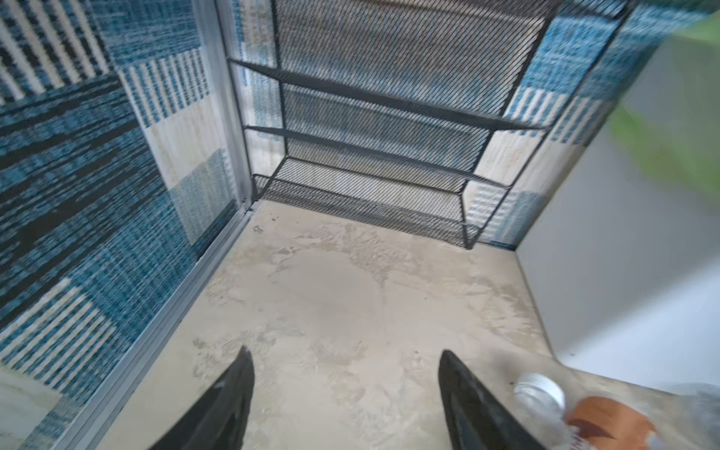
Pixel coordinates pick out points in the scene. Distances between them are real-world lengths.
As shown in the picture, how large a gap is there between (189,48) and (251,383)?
1.335 feet

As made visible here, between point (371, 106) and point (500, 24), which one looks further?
point (371, 106)

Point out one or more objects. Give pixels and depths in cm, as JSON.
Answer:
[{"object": "brown bottle", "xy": [600, 421], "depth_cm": 24.0}]

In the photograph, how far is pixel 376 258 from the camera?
0.427 meters

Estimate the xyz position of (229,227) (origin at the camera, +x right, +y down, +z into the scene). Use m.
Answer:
(-0.223, 0.018, 0.485)

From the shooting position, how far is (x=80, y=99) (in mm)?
234

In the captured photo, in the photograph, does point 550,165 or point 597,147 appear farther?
point 550,165

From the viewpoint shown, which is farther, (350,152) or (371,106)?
(350,152)

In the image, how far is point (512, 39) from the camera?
308 millimetres

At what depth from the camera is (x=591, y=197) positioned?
318 millimetres

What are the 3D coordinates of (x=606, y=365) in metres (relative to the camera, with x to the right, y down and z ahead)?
(0.308, 0.163, 0.298)

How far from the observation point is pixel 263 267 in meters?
0.394

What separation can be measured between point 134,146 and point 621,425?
1.861 ft

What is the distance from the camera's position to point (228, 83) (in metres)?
0.396

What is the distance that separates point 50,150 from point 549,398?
0.517 meters

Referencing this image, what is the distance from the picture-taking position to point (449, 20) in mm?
307

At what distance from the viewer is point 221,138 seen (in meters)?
0.443

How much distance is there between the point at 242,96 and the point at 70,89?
219 millimetres
